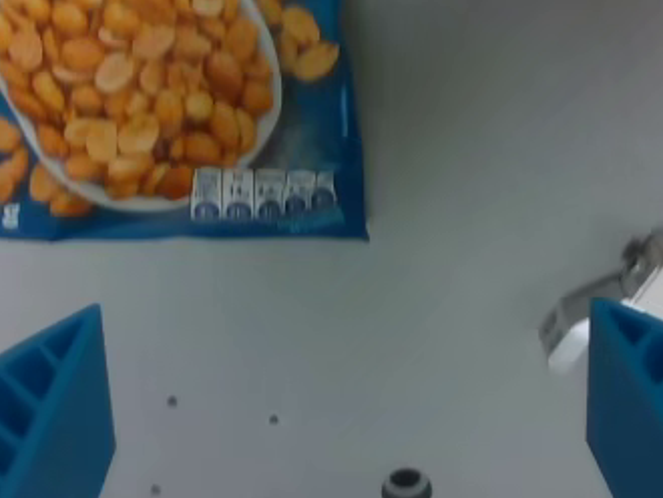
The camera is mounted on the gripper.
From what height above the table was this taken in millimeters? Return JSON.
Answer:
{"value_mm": 369}
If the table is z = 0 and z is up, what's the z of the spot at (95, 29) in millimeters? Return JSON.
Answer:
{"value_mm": 30}
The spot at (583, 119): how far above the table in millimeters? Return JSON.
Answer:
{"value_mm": 0}
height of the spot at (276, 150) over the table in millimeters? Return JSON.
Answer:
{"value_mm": 26}
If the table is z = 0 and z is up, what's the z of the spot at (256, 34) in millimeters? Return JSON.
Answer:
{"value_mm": 34}
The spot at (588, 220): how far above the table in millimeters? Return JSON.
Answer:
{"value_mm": 0}
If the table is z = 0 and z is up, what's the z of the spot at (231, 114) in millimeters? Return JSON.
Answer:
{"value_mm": 25}
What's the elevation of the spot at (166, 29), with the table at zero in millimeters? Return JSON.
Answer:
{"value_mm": 30}
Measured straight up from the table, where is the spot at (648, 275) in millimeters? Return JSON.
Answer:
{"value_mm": 16}
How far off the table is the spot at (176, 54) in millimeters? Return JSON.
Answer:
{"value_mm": 27}
